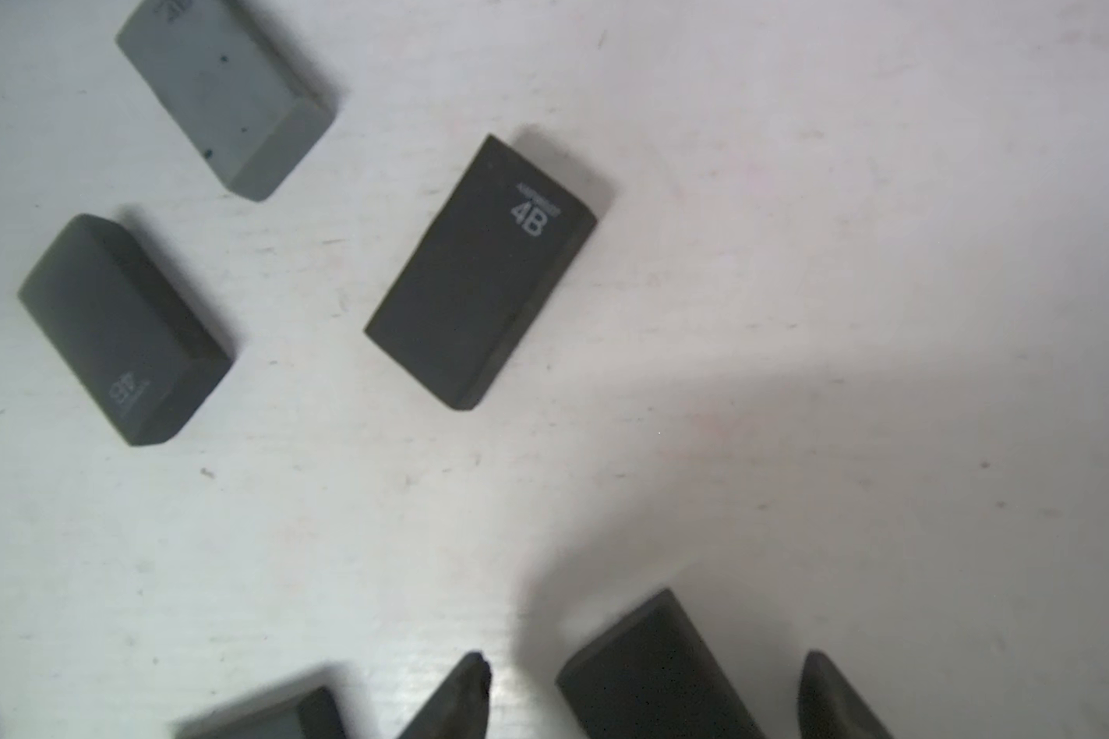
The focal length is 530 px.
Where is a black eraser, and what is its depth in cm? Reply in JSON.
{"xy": [506, 234], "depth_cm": 9.9}
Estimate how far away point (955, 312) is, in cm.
9.4
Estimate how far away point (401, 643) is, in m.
0.109
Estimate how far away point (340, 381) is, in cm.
11.2
